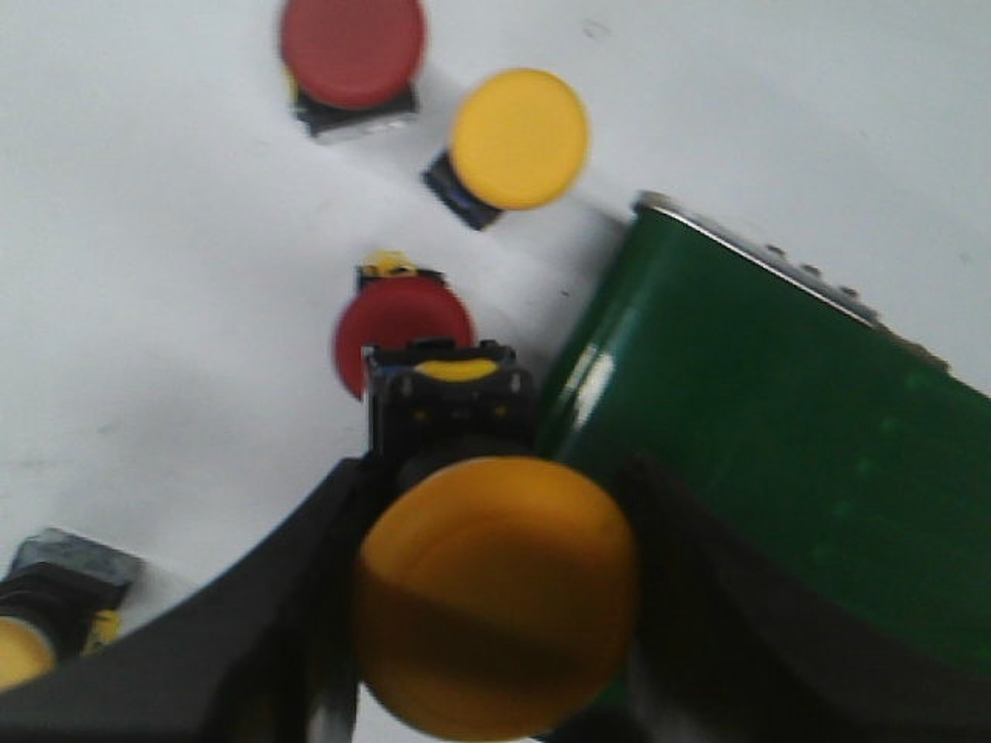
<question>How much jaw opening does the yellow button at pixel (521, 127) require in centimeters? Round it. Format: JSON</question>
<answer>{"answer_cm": 4}</answer>
